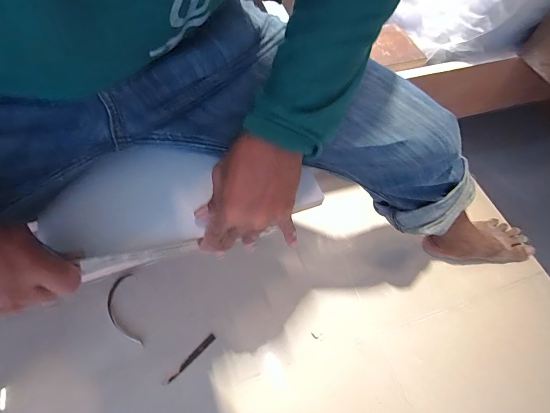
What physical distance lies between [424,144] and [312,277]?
0.414m

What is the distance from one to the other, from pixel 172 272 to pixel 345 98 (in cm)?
53.1

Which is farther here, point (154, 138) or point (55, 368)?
point (55, 368)

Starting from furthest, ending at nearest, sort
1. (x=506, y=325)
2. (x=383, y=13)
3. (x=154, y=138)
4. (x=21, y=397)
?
(x=506, y=325)
(x=21, y=397)
(x=154, y=138)
(x=383, y=13)

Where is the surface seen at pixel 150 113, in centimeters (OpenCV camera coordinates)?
(-12.9, -9.6, 31.9)

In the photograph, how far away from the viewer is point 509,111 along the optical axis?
112.5cm

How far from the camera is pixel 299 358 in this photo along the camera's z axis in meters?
0.617

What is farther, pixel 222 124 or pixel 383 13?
pixel 222 124

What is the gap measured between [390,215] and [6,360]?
75.2 cm

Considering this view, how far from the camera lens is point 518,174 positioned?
1066 mm

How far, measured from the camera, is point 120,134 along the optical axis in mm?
320

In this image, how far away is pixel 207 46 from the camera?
30.2cm

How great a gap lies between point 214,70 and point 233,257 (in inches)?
17.88

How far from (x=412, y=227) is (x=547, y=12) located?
17.47 inches

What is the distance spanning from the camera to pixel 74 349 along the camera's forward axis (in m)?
0.593

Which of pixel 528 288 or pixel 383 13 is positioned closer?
pixel 383 13

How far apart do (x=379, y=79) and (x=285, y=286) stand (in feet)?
1.534

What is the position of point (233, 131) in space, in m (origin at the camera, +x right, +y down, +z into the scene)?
(-0.048, -0.086, 0.356)

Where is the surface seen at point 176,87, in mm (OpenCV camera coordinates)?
(-99, -119, 311)

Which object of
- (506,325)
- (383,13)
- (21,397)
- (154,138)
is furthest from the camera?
(506,325)

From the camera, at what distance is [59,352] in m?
0.588

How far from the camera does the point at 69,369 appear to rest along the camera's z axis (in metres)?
0.576

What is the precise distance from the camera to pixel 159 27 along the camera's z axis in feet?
0.791
